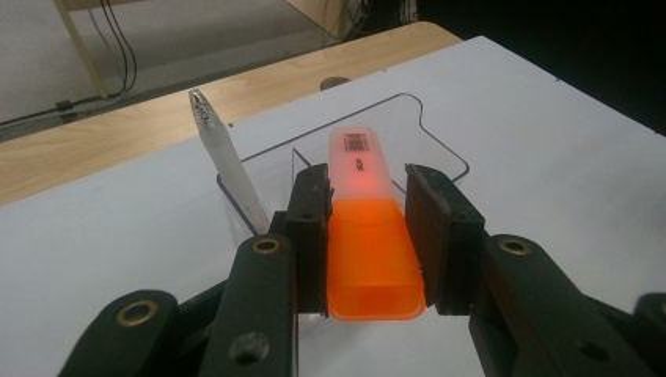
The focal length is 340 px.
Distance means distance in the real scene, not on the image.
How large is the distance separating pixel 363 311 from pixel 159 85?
1.612 meters

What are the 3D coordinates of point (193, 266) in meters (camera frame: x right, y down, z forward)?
(-0.095, 0.053, 0.233)

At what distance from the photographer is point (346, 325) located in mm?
217

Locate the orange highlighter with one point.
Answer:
[369,236]

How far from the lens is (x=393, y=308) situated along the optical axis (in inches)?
3.35

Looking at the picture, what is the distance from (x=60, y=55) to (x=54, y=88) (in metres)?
0.262

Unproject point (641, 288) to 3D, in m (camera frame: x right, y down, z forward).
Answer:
(0.233, 0.075, 0.256)

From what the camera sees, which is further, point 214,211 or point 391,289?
point 214,211

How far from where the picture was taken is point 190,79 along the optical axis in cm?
148.7

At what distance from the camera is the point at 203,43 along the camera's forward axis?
1.696 meters

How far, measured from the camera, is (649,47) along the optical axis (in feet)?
1.809

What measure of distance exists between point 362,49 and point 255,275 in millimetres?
472

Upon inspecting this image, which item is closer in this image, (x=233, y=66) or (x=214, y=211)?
(x=214, y=211)

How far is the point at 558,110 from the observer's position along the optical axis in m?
0.401

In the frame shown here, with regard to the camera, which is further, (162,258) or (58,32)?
(58,32)

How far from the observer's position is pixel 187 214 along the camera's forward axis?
25.9 cm

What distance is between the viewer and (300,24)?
194.0 centimetres

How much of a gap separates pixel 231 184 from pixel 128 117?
268 millimetres
